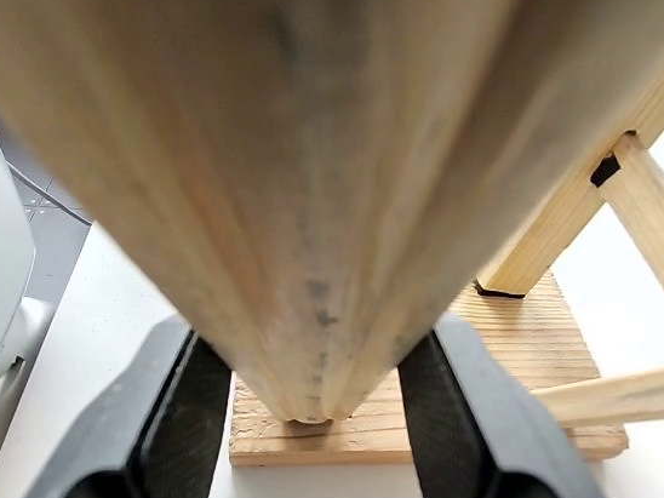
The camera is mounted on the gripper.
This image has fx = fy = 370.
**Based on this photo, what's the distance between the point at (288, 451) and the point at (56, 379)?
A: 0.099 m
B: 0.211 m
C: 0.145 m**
C

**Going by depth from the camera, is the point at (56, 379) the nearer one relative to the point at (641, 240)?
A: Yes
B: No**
B

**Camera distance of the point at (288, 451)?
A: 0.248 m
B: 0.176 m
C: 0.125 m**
B

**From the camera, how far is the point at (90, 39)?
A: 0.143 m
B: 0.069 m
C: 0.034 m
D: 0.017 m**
C

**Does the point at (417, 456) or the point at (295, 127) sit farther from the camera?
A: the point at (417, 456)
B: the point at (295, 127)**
A

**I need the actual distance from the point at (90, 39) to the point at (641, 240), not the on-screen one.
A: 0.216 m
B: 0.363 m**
A

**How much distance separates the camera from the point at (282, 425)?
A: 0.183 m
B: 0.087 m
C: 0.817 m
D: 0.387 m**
A

